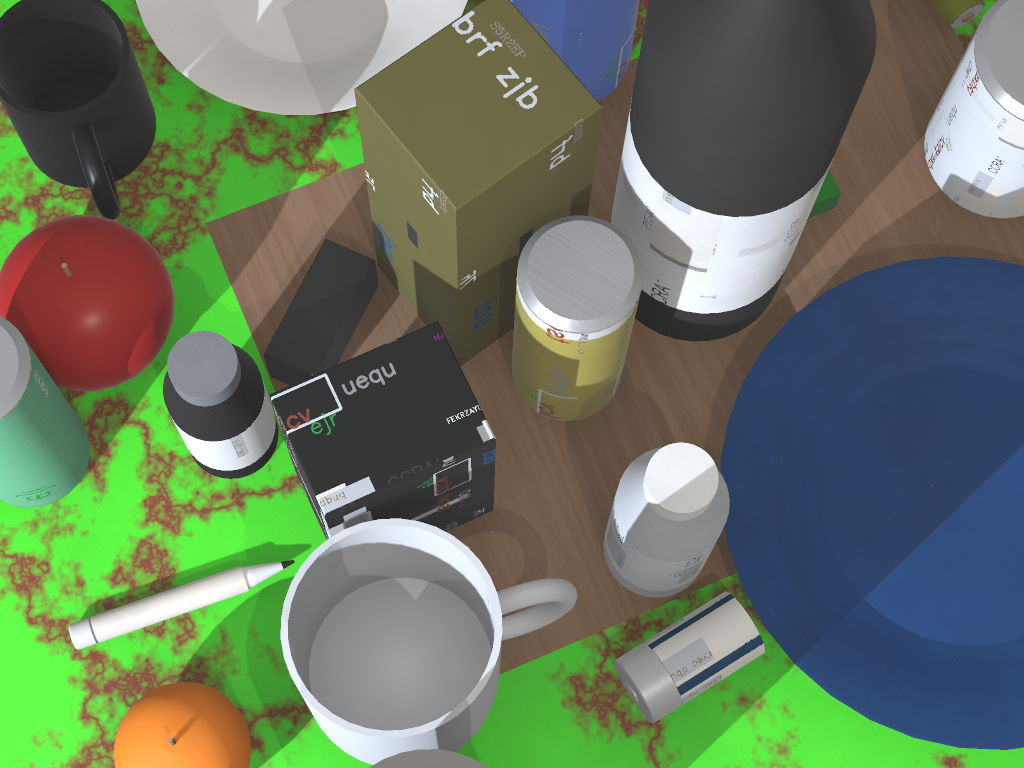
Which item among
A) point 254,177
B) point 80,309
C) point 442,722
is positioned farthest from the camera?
point 254,177

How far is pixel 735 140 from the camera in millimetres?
713

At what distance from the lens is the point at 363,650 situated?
873 mm

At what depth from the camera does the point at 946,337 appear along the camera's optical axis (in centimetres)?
92.0

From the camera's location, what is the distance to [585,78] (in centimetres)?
92.7

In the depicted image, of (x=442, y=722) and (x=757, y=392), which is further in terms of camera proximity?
(x=757, y=392)

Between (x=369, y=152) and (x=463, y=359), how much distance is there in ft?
0.483

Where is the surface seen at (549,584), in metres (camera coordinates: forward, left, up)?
(0.798, -0.016, -0.084)

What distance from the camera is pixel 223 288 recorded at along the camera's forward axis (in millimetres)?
931

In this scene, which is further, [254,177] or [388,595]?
[254,177]

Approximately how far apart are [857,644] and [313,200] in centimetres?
34.2

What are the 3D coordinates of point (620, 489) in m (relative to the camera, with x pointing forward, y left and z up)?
(0.811, -0.046, -0.045)

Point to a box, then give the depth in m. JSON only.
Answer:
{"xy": [391, 437], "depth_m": 0.783}

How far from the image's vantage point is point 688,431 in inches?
35.92

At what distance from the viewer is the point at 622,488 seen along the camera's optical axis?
0.809 meters

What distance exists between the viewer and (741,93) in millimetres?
694

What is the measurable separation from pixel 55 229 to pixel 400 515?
208mm

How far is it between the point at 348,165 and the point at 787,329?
235 mm
